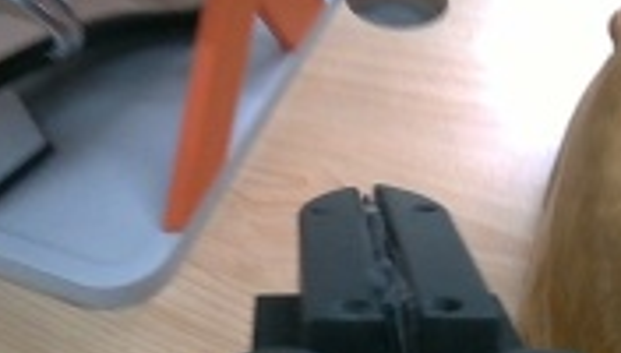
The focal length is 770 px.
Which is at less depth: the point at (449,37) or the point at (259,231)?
point at (259,231)
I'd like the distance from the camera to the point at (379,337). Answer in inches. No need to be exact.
3
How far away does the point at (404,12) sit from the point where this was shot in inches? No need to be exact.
15
